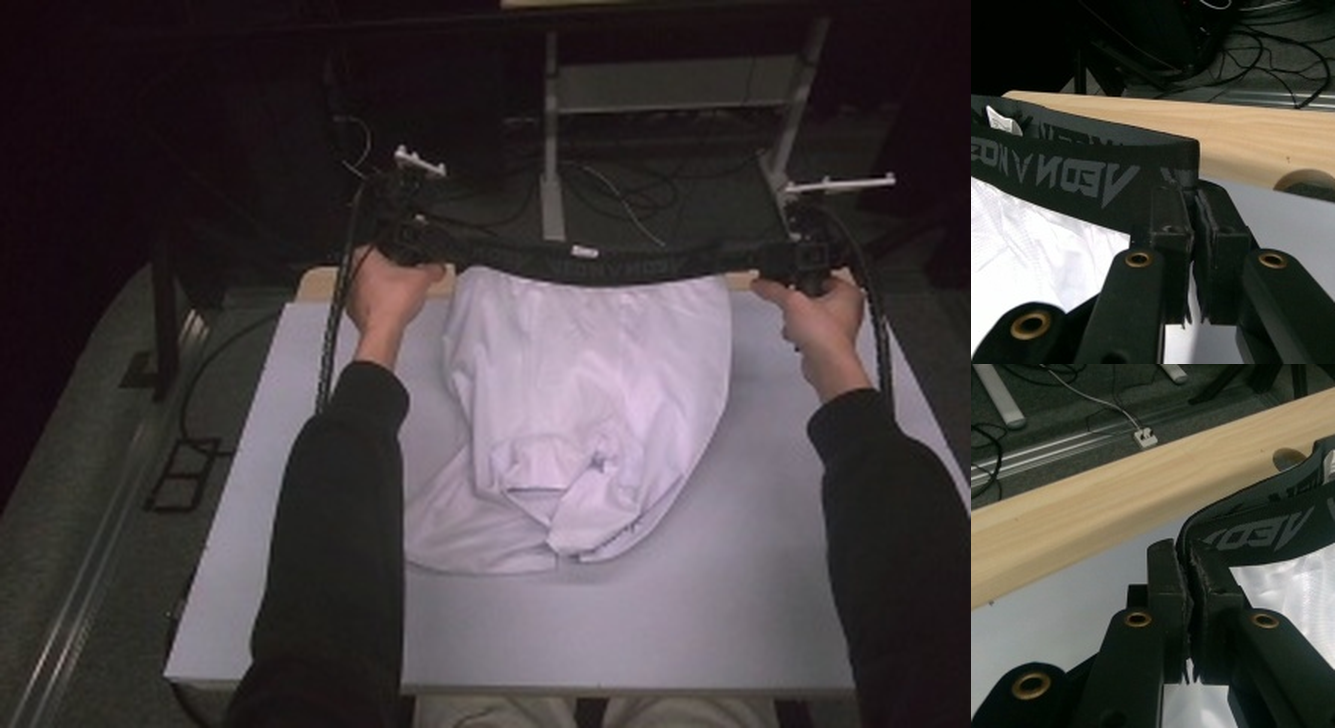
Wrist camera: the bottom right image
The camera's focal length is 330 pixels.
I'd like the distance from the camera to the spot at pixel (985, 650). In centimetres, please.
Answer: 22.5 centimetres
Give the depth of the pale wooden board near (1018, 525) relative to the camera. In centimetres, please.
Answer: 29.6 centimetres
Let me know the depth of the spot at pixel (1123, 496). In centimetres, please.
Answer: 32.9 centimetres
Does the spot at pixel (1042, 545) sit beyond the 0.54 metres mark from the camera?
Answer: No
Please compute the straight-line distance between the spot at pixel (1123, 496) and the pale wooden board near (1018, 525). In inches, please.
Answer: 4.0 inches
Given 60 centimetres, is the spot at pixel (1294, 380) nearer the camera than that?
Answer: No
